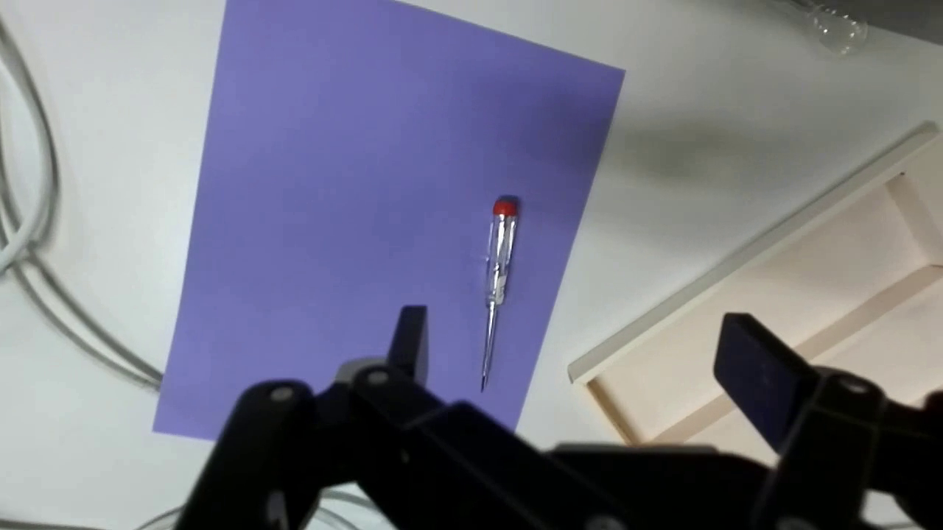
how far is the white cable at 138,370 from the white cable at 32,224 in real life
0.121 m
